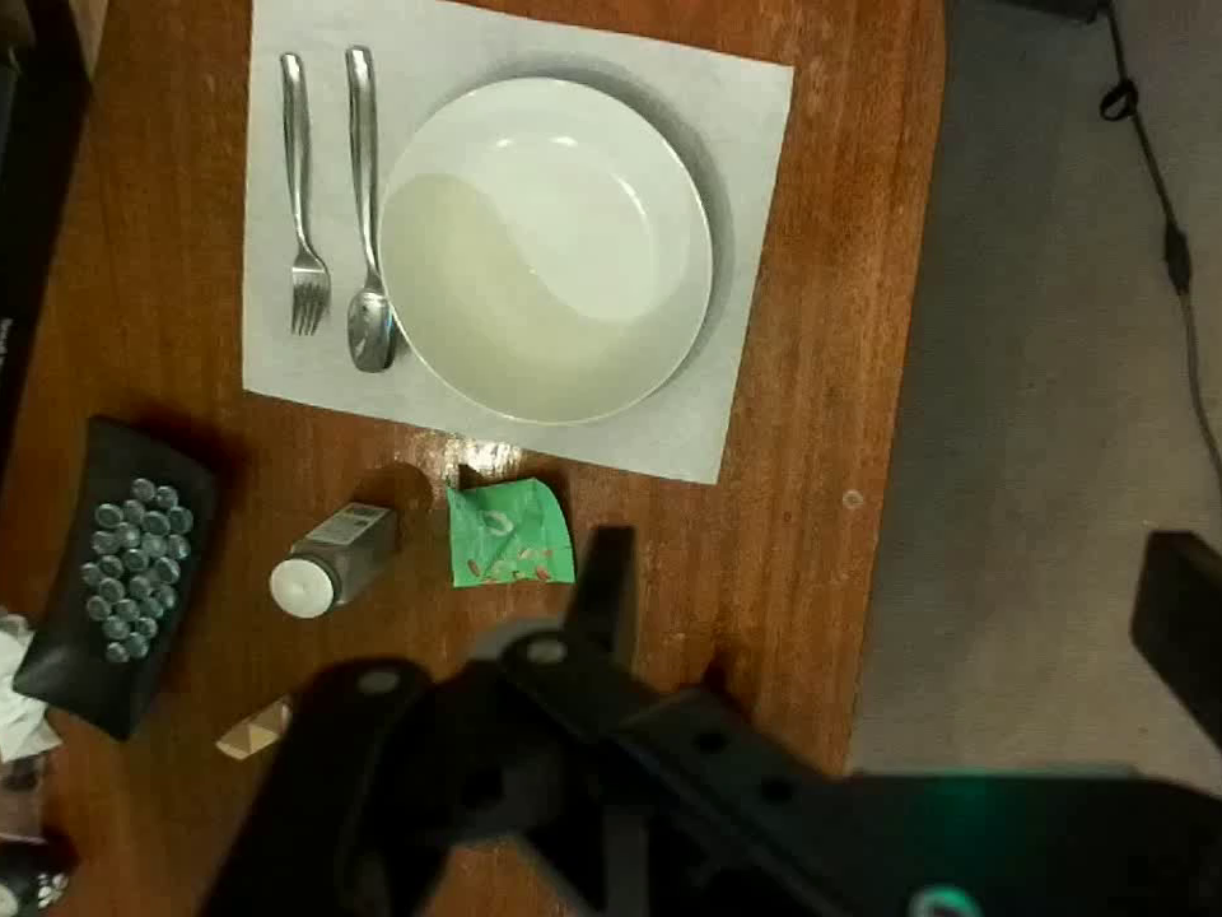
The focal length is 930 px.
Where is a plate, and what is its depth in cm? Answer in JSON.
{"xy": [547, 255], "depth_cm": 62.2}
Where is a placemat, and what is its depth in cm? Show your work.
Location: (675, 428)
Edge pixels: (245, 179), (755, 277)
Span in the image = sqrt((755 - 245)^2 + (277 - 179)^2) = 519 px
Physical span ≈ 35.2 cm
Distance = focal length * physical span / span in the image = 930 * 35.2 / 519 = 63.1 cm
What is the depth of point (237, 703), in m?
0.762
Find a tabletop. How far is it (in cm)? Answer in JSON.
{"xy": [789, 561], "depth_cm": 67.4}
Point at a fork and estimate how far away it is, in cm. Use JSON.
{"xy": [302, 203], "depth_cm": 63.4}
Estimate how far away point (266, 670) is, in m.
0.750
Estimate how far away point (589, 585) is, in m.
0.135
